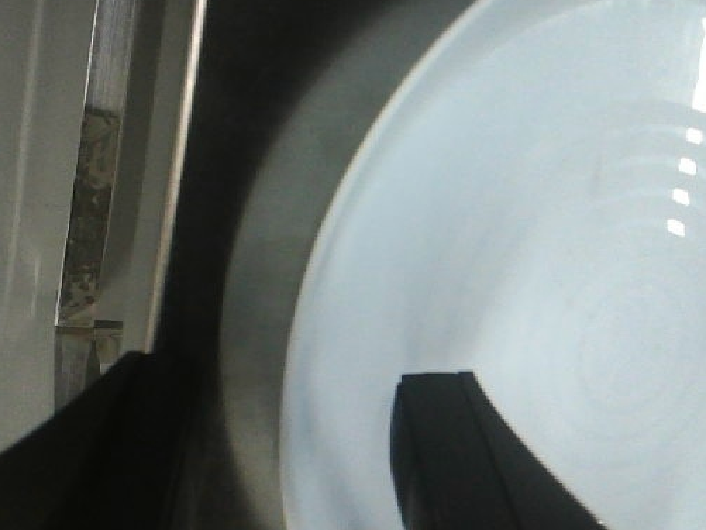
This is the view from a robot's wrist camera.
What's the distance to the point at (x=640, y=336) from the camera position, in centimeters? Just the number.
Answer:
17
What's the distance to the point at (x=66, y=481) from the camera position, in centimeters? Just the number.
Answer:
7
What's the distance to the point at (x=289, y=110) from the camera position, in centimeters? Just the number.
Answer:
12
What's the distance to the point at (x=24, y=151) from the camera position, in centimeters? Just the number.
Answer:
84
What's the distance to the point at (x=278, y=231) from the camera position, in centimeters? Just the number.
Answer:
13
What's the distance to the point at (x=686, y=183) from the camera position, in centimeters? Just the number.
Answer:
17
